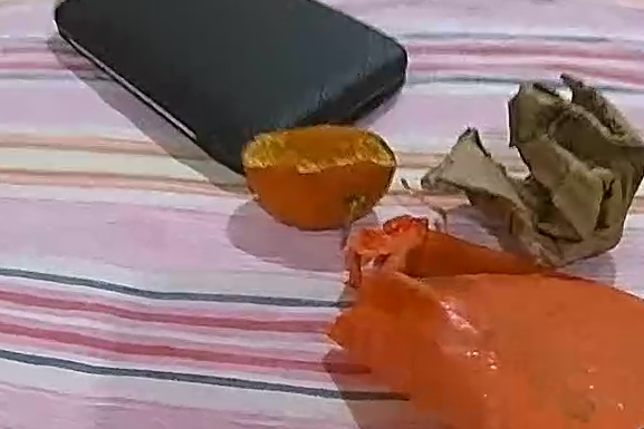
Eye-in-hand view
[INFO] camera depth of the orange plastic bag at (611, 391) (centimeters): 13.5
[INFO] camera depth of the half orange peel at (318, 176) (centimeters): 19.1
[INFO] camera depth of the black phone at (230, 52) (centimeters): 24.9
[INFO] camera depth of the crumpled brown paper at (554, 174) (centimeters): 17.0
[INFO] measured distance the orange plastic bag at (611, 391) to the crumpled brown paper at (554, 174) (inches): 2.4
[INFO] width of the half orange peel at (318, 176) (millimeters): 43
